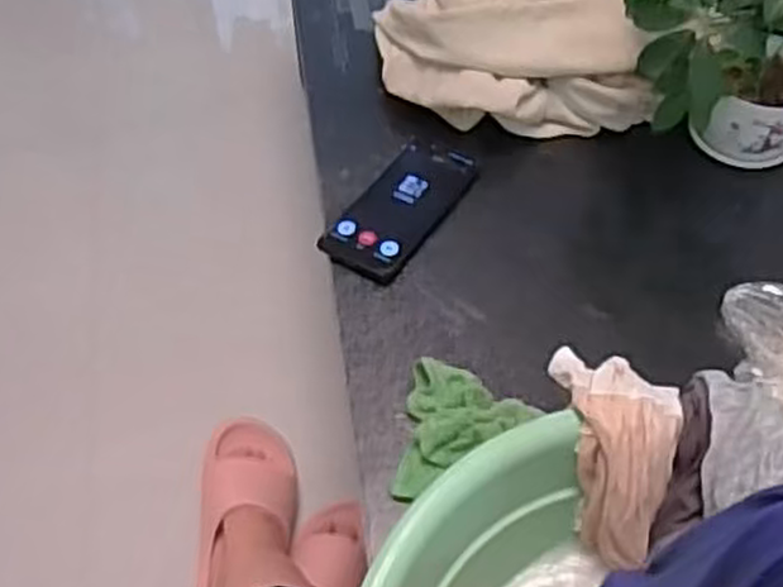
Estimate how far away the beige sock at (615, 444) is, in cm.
59.0
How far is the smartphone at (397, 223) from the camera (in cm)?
84.3
